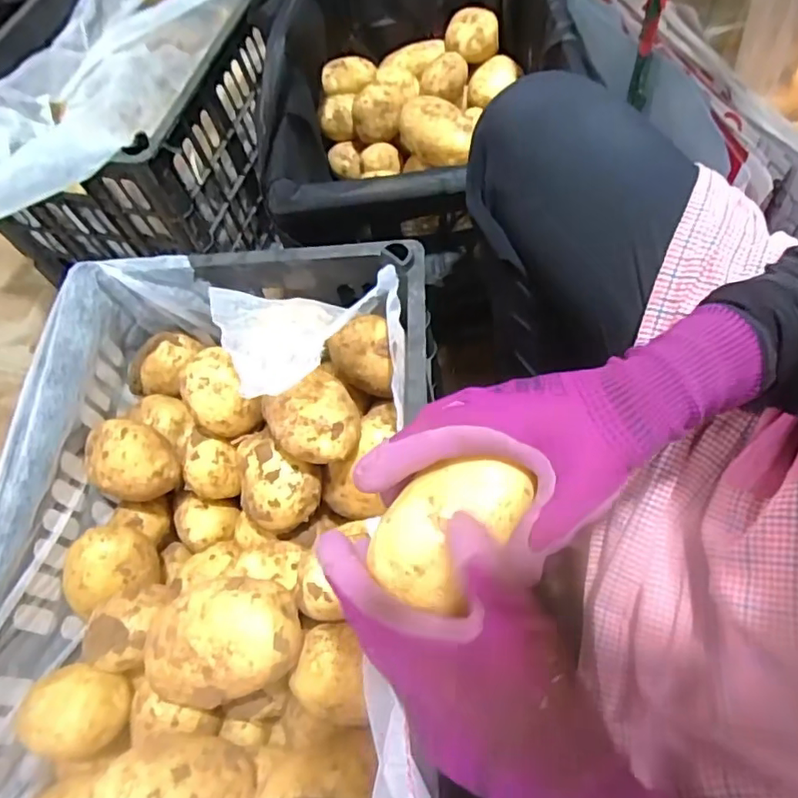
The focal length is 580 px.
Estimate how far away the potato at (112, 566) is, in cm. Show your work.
Opposite edges: (62, 591), (154, 543)
Real size: about 8.7 cm
Size in the image = sqrt((154 - 62)^2 + (591 - 543)^2) = 104 px
Distance = focal length * real size / size in the image = 580 * 8.7 / 104 = 48.5 cm
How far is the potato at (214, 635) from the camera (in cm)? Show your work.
Opposite edges: (145, 642), (302, 642)
Real size: about 11.3 cm
Size in the image = 302 - 145 = 157 px
Distance = focal length * real size / size in the image = 580 * 11.3 / 157 = 41.7 cm
